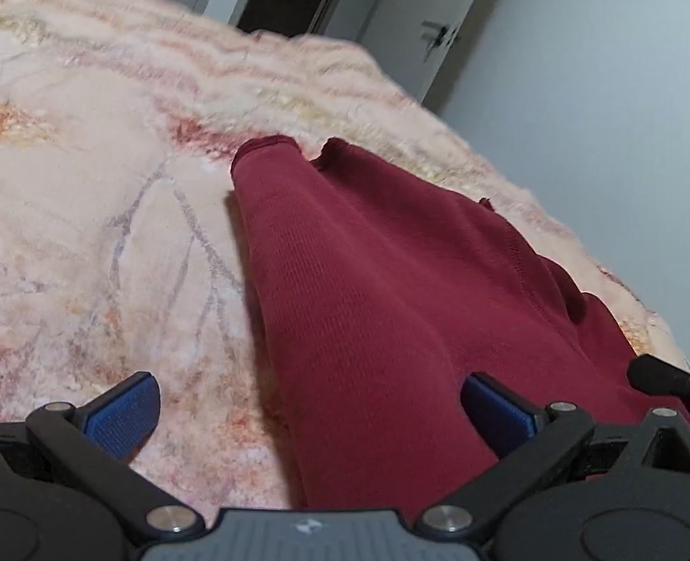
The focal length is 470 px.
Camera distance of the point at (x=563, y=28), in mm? Maybe 1881 millimetres.
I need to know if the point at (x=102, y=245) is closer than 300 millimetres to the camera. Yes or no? yes
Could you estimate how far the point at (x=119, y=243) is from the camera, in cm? 17.8 centimetres.
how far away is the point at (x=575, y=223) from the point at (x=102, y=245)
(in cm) It's about 191.9 centimetres.
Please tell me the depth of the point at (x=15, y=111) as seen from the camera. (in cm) Roughly 22.0 centimetres.
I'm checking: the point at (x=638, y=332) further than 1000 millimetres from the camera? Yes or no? no
